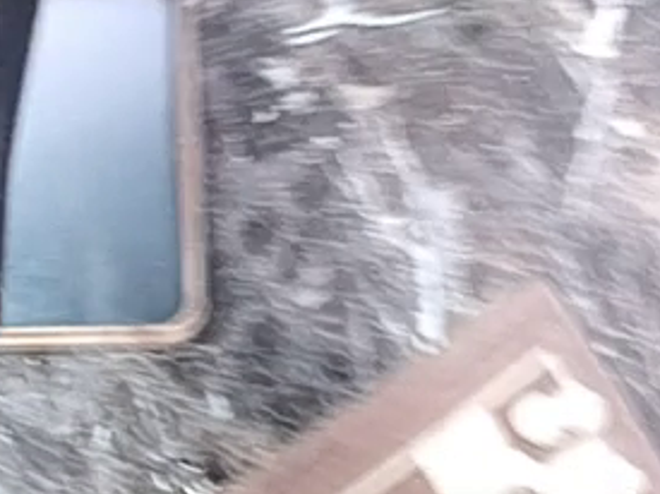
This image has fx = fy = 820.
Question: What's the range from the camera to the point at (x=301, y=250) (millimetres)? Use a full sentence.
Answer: The depth of the point at (x=301, y=250) is 302mm.

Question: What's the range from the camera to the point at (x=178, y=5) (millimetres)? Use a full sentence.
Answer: The depth of the point at (x=178, y=5) is 326mm.

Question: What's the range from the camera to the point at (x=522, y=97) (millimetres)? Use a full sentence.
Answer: The depth of the point at (x=522, y=97) is 355mm.

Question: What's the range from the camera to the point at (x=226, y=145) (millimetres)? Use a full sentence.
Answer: The depth of the point at (x=226, y=145) is 309mm.

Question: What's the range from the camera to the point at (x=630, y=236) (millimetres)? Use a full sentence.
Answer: The depth of the point at (x=630, y=236) is 345mm.

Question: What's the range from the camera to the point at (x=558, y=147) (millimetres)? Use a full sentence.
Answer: The depth of the point at (x=558, y=147) is 351mm.

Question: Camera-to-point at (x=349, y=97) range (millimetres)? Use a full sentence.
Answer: Measured from the camera, the point at (x=349, y=97) is 331mm away.

